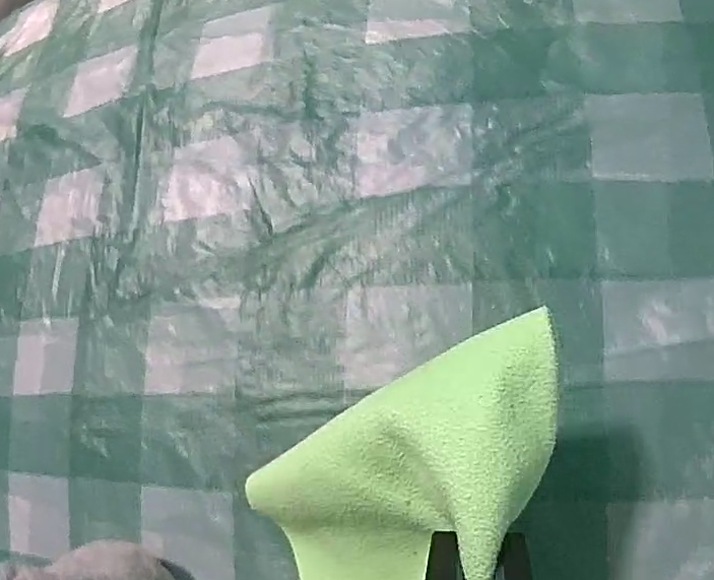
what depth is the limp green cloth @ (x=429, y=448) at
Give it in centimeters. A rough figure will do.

11 cm

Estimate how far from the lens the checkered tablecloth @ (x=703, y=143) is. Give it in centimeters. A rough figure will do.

16 cm

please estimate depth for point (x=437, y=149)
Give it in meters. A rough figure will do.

0.18 m

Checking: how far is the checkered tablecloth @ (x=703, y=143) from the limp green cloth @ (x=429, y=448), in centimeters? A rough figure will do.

12 cm

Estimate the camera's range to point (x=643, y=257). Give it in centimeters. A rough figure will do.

15 cm

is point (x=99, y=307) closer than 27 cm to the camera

yes

